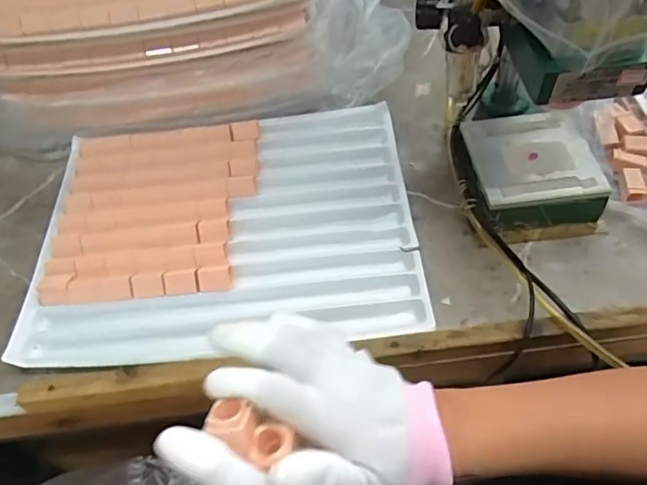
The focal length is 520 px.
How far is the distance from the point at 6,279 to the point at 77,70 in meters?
0.240

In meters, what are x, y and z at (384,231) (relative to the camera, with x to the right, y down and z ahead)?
(0.064, -0.011, 0.551)

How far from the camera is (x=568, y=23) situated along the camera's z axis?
0.390 metres

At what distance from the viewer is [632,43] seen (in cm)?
39.6

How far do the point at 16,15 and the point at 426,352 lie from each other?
543 mm

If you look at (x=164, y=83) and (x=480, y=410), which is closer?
(x=480, y=410)

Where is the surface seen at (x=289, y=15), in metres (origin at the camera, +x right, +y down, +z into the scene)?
(-0.037, -0.246, 0.569)

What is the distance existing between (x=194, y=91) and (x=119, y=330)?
289 millimetres

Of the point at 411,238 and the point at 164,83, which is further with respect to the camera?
the point at 164,83

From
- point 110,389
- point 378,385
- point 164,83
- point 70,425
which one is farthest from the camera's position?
point 164,83

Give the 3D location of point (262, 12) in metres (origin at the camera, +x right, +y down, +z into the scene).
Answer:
(-0.065, -0.246, 0.560)

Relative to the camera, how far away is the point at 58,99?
2.004 ft

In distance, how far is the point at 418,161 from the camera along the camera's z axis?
614 mm

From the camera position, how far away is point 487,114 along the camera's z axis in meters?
0.601

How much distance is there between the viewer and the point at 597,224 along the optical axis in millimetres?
544

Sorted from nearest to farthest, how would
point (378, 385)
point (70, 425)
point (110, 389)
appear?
point (378, 385) → point (110, 389) → point (70, 425)

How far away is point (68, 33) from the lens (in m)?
0.552

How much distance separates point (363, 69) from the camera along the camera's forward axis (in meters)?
0.666

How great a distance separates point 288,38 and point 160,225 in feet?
0.829

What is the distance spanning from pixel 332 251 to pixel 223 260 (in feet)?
0.364

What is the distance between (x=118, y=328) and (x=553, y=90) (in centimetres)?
43.8

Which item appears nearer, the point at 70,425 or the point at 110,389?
the point at 110,389

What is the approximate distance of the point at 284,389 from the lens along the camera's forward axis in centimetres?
29.8
